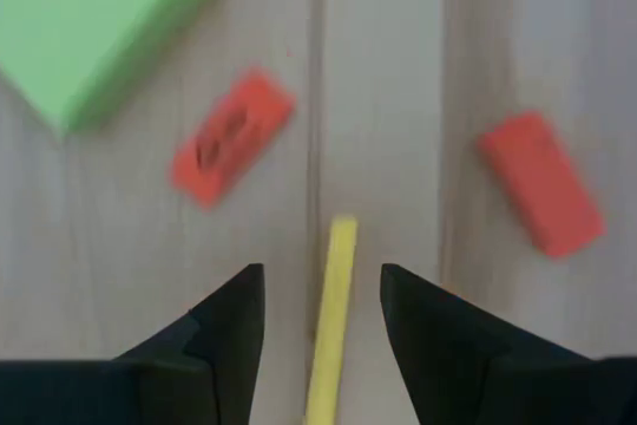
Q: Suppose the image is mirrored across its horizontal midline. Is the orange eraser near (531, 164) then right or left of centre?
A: right
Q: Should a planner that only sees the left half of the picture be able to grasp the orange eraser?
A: no
